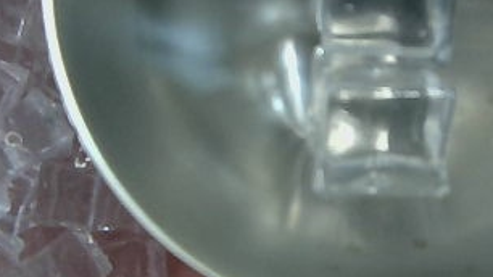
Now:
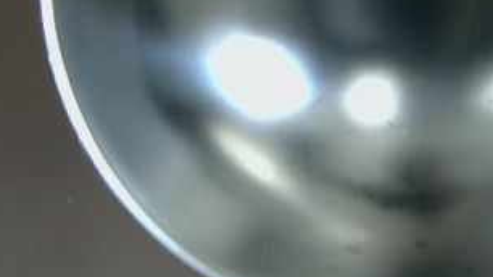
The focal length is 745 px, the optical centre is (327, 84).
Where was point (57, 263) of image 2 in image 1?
out of view
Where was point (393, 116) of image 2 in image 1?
out of view
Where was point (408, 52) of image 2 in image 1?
out of view
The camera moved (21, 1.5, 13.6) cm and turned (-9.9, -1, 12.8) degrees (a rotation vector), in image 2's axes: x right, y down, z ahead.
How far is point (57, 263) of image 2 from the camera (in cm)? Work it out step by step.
In image 1: out of view, so can't triangulate
Depth by eye ≈ 19.5 cm
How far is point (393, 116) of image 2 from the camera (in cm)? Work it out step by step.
In image 1: out of view, so can't triangulate
Depth by eye ≈ 12.6 cm
